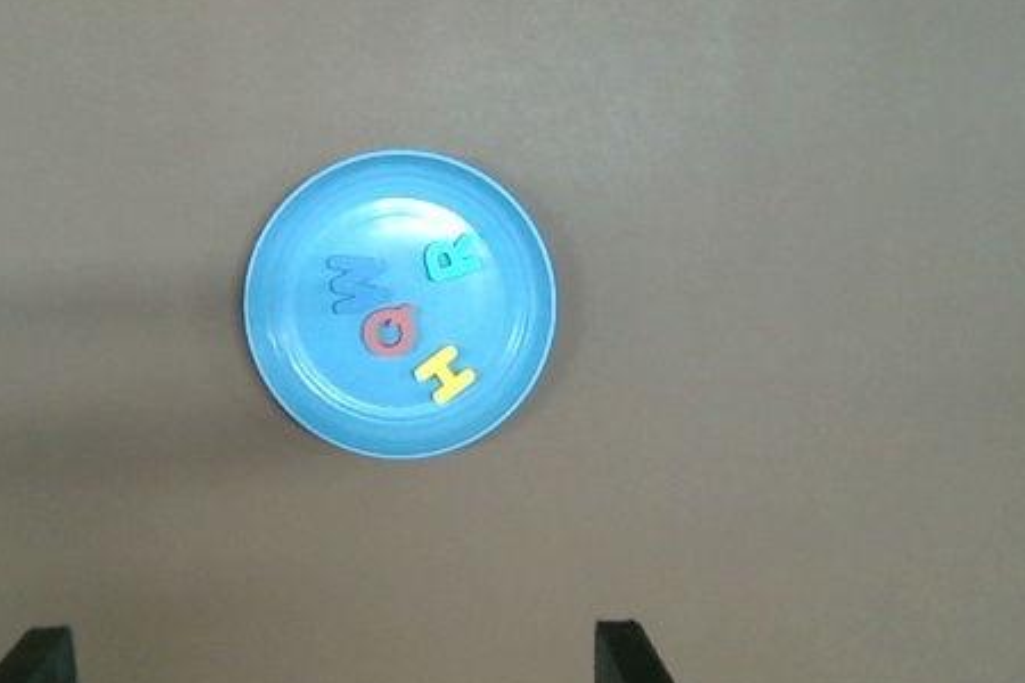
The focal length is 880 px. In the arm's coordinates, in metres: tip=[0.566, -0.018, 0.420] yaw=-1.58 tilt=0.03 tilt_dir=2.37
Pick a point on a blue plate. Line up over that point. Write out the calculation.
Blue plate: pixel (290, 367)
Going straight down, the gripper lands at: (385, 320)
Offset right in the image ≈ -0.062 m
Offset up in the image ≈ -0.029 m
Image right, in the arm's axes = (cos(yaw), sin(yaw)) = (cos(-1.58), sin(-1.58)) = (-0.009, -1.000)
Image up, in the arm's axes = (-sin(yaw), cos(yaw)) = (1.000, -0.009)
Move = offset right · image right + offset up · image up = -0.062 · (-0.009, -1.000) + (-0.029) · (1.000, -0.009) = (-0.028, 0.062) m
Target = tip + move = (0.566, -0.018) + (-0.028, 0.062) = (0.538, 0.044) m
Distance to move = √((-0.028)² + 0.062²) = 0.068 m
Lined up before the move (within 0.02 m)? 0.068 ≥ 0.02, so no
